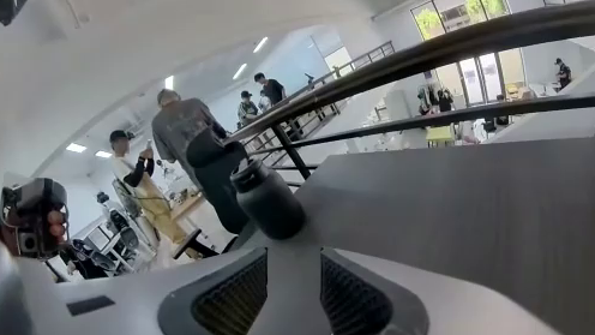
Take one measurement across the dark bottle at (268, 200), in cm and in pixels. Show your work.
Actual size ≈ 12.4 cm
Edge pixels: (248, 216), (287, 185)
Size in the image = √((287 − 248)² + (216 − 185)²) = 50 px
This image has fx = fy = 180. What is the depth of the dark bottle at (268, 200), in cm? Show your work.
Distance from the camera = focal length × actual size / size in the image = 180 × 12.4 / 50 = 44.6 cm
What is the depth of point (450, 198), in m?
0.266
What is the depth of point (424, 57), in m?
0.339
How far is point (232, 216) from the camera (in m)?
1.126
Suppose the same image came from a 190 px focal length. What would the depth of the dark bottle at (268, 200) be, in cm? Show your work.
Distance from the camera = focal length × actual size / size in the image = 190 × 12.4 / 50 = 47.1 cm
